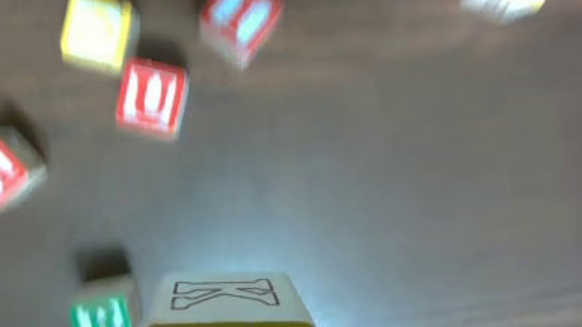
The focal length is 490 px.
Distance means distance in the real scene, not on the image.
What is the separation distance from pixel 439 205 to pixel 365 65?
0.090 meters

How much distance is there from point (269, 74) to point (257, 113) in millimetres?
22

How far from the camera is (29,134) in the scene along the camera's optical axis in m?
0.253

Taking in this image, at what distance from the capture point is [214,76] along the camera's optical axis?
0.870 ft

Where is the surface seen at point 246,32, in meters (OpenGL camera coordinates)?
(-0.022, 0.062, -0.236)

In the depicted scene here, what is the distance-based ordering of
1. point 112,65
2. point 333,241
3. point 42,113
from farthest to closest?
point 333,241
point 42,113
point 112,65

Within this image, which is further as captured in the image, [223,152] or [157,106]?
[223,152]

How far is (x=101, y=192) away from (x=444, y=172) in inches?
7.57

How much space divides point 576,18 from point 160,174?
0.795ft

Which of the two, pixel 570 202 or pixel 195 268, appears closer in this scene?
pixel 195 268

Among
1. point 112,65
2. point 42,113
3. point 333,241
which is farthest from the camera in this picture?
point 333,241

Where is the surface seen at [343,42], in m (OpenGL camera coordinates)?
(0.027, 0.065, -0.274)

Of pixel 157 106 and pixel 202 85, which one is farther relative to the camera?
pixel 202 85

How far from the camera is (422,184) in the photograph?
0.947 ft

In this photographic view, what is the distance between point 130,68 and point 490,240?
0.221 meters

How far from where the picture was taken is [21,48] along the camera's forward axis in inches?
9.79

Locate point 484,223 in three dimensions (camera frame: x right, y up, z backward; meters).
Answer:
(0.109, -0.035, -0.296)

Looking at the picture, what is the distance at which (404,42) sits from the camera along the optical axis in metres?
0.280

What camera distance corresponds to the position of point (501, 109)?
29.1cm

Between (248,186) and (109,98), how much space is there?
3.55 inches

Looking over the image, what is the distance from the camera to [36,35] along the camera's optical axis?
249 mm

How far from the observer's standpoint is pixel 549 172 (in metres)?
0.299

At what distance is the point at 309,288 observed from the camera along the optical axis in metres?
0.284
